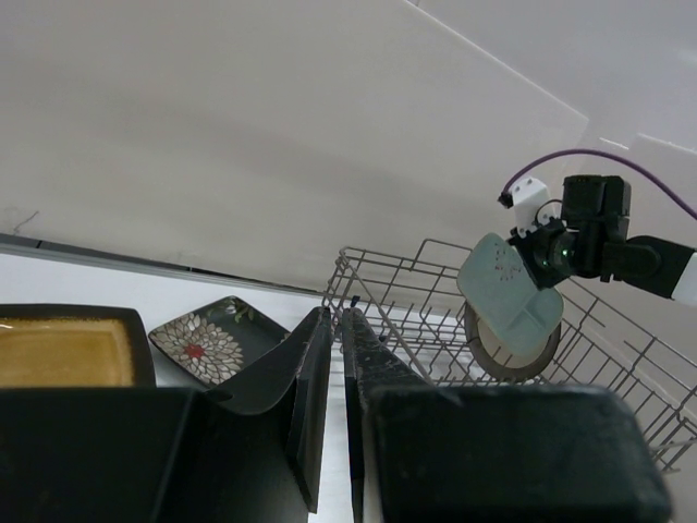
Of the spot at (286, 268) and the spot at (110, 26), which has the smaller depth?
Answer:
The spot at (110, 26) is nearer.
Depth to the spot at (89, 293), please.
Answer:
63.2 cm, roughly.
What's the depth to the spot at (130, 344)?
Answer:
The depth is 55.8 cm.
